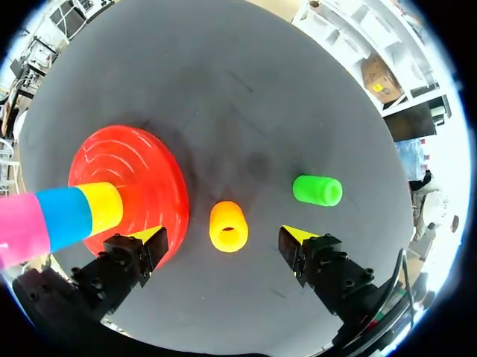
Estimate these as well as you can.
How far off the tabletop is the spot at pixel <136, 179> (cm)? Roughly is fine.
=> 2 cm.
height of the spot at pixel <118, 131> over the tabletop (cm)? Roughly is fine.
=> 2 cm.
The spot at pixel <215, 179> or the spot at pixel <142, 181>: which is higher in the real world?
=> The spot at pixel <142, 181>.
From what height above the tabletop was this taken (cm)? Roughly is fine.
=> 15 cm.
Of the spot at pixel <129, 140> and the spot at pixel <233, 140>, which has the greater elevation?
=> The spot at pixel <129, 140>.
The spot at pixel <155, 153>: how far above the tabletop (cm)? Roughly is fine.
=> 2 cm.
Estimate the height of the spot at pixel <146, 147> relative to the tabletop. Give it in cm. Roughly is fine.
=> 2 cm.
